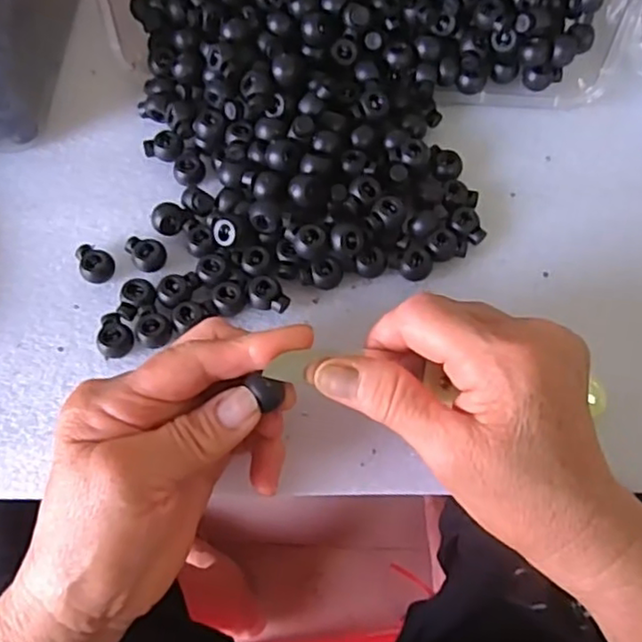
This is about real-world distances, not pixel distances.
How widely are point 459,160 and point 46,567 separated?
28.9 cm

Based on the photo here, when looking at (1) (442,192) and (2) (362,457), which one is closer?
(2) (362,457)

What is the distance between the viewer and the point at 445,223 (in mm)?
353

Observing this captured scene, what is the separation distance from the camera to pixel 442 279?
0.350 metres

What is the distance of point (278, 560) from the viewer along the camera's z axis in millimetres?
986

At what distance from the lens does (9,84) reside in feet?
1.126

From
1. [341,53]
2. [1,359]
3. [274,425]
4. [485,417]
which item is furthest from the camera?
[341,53]

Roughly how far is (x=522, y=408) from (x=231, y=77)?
242 millimetres

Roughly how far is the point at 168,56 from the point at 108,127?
0.055 meters

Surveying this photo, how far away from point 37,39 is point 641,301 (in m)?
0.367

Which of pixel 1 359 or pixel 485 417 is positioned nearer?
pixel 485 417

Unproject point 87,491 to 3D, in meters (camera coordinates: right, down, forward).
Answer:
(-0.086, 0.062, 0.237)

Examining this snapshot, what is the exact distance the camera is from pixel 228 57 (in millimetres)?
362

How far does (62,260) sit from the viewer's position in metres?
0.350

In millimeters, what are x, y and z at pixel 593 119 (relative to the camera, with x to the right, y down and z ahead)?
(164, -122, 394)

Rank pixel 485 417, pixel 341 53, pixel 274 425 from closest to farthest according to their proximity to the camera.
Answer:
pixel 485 417
pixel 274 425
pixel 341 53

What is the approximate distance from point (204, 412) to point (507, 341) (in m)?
0.122

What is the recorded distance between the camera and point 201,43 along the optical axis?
1.238 ft

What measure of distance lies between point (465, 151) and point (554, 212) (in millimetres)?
62

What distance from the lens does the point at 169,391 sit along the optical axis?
26.0cm

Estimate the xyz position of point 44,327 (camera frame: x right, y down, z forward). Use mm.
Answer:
(-143, 3, 333)

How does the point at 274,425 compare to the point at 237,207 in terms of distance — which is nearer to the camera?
the point at 274,425

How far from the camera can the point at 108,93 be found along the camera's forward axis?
1.312ft
